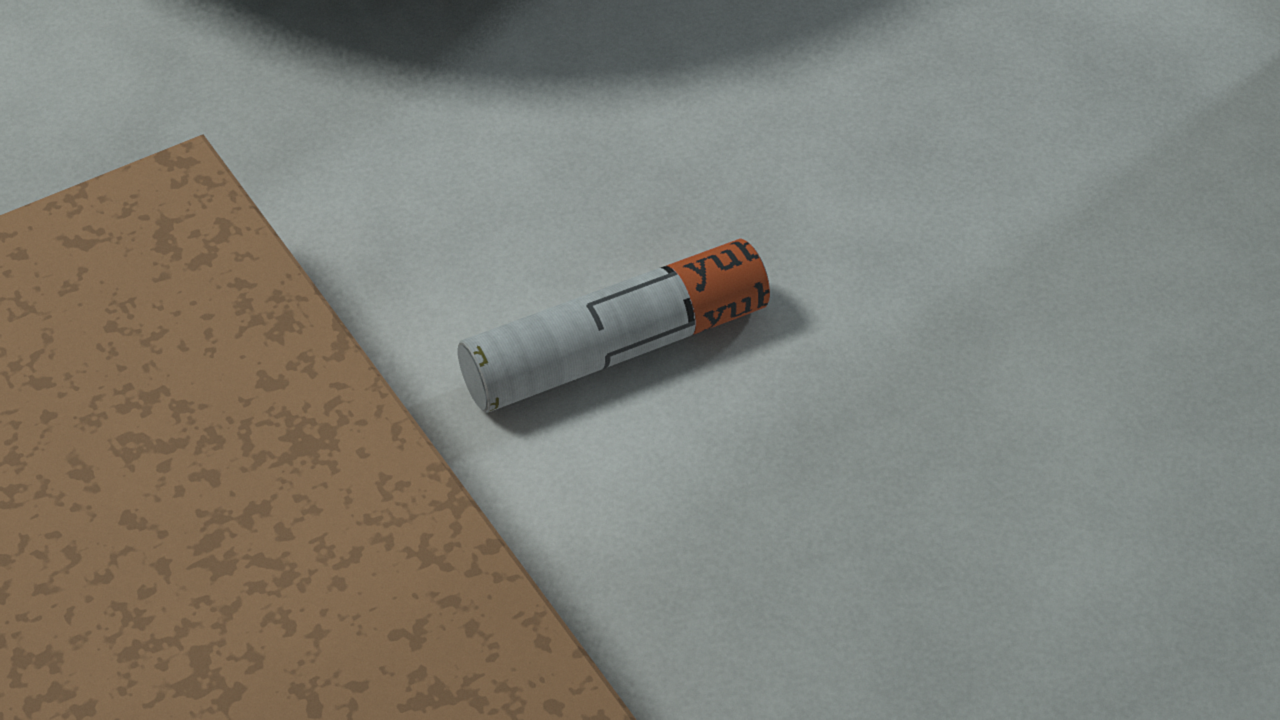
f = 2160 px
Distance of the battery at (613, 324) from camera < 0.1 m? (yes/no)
No

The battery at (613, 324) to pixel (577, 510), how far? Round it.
About 0.03 m, straight-line.

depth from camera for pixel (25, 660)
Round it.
Depth: 0.25 m.

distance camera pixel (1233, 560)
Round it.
It's 0.28 m away.

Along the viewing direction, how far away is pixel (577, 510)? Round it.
0.29 m or so.

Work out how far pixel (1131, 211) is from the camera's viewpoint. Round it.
0.32 m or so.

